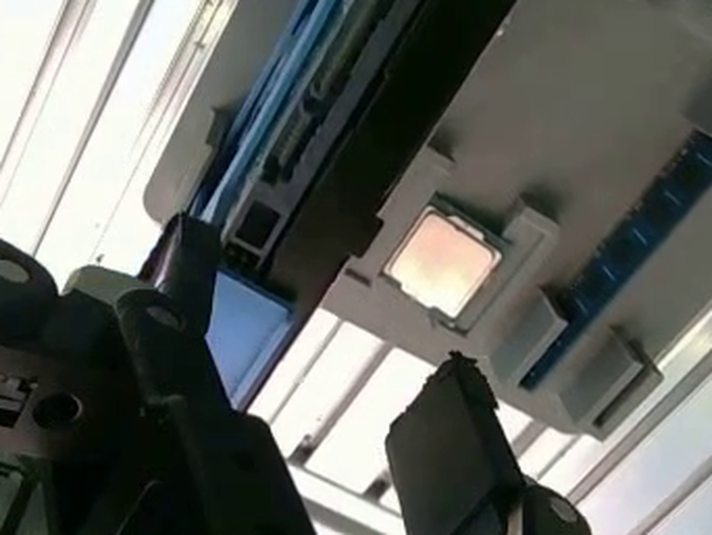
(1) Which of the chip at (444, 265) or the disk could the wrist camera touch with a longer straight move?
Solution: the chip
(2) If pixel size alone were used to judge real size, would that method underestimate or overestimate the disk relative to the chip at (444, 265)?
Solution: overestimate
